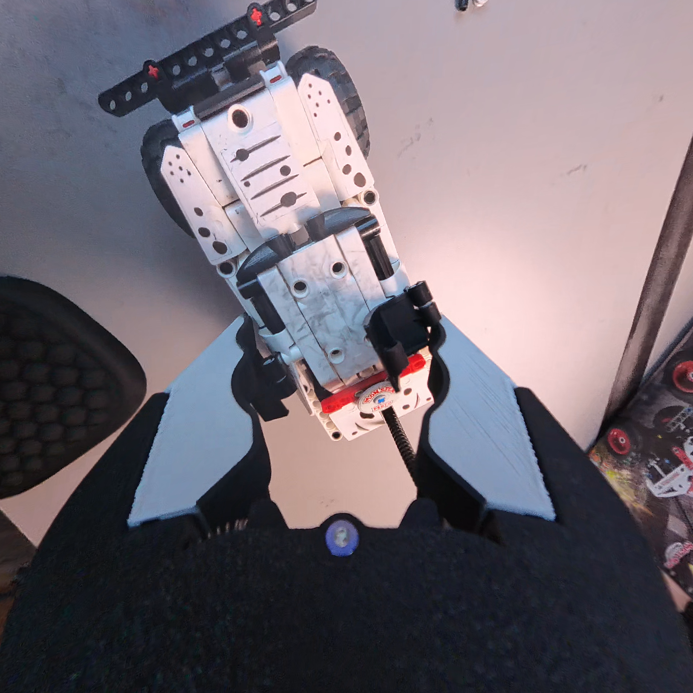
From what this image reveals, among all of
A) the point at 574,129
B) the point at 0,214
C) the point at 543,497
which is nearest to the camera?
the point at 543,497

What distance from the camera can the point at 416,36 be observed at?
6.63 inches

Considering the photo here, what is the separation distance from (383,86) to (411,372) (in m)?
0.169

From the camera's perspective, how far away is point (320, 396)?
0.463 feet

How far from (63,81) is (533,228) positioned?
30.0cm

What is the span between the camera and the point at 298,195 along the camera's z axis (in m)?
0.106

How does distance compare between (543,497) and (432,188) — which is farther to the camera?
(432,188)

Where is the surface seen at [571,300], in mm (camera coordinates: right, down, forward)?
(191, -39, 259)

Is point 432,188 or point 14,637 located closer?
point 14,637

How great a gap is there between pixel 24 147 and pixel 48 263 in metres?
0.063

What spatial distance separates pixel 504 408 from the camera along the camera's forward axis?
8.3 centimetres

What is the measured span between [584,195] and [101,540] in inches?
12.22

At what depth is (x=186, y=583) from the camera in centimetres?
4.7

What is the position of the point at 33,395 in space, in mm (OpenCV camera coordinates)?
(-211, 33, 204)

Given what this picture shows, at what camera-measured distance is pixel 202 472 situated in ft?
0.217

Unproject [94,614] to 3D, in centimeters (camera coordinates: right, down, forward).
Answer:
(-3.8, 4.1, 4.6)

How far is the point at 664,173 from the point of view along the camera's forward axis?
0.730 feet

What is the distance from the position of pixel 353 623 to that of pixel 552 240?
0.274 meters

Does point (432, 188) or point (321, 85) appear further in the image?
point (432, 188)

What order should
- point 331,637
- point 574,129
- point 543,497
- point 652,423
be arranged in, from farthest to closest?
point 652,423
point 574,129
point 543,497
point 331,637

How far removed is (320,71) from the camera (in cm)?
10.5

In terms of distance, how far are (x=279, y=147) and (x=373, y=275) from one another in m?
0.053

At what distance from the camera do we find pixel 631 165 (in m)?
0.216
